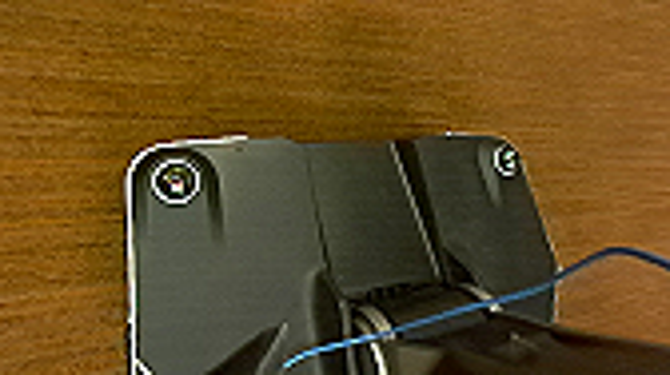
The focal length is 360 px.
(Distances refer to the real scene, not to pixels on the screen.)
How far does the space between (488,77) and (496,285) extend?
0.638 meters

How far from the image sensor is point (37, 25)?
689 mm

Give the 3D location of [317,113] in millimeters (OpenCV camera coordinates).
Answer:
(-41, -170, 835)

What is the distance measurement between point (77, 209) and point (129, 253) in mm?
340

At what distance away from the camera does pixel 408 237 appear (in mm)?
566

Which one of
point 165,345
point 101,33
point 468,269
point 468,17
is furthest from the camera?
point 468,17

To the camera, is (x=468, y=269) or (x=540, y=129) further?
(x=540, y=129)

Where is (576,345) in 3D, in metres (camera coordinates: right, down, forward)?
(0.209, 0.137, 0.313)

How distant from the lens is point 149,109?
733 mm

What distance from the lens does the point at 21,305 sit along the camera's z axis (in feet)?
1.961

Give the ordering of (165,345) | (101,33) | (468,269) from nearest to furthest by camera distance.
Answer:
(165,345)
(468,269)
(101,33)

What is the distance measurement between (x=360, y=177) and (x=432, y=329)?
0.261 metres

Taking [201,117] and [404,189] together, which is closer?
[404,189]

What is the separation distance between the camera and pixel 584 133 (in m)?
1.057

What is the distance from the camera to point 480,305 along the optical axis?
398mm

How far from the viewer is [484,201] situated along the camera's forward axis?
60.6 cm

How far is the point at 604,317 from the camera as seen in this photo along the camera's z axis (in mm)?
975

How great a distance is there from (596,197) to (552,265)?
554 millimetres

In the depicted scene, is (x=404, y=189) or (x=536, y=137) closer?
(x=404, y=189)

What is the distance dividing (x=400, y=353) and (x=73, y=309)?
0.581 meters

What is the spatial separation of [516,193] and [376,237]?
280 millimetres

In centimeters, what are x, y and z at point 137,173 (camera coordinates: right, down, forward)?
(-23.4, -1.6, 42.9)

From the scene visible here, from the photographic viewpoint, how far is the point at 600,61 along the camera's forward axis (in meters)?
1.084
